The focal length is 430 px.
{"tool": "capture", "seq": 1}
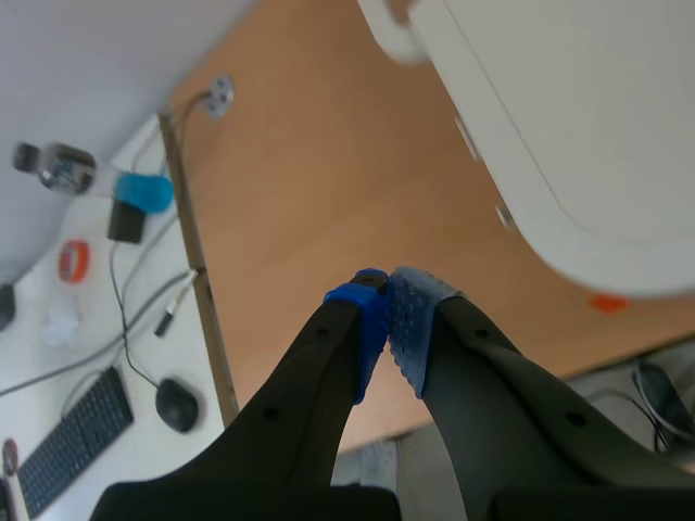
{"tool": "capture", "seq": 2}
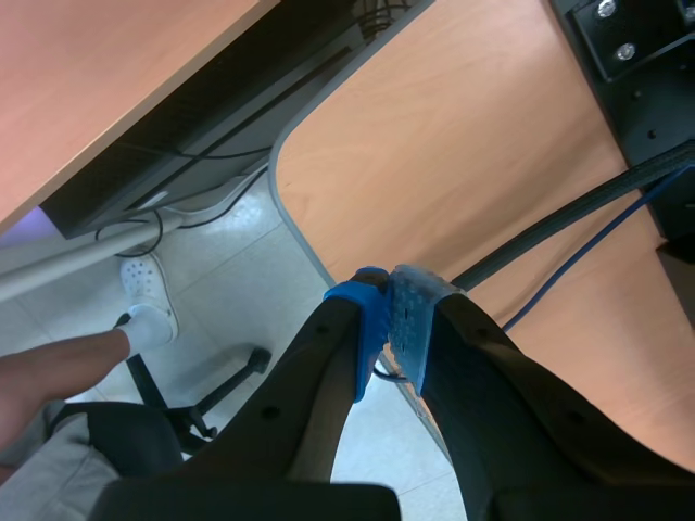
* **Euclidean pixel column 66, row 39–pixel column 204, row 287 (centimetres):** 95
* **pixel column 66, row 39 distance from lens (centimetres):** 35
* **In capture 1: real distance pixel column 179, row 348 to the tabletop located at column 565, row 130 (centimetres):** 63
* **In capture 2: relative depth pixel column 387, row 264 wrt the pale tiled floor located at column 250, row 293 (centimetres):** -87
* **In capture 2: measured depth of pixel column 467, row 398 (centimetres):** 9
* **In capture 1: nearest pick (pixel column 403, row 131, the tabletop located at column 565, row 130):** tabletop located at column 565, row 130
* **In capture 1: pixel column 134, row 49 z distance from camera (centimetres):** 70
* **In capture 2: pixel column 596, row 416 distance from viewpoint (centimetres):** 7
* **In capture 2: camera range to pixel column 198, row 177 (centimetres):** 80
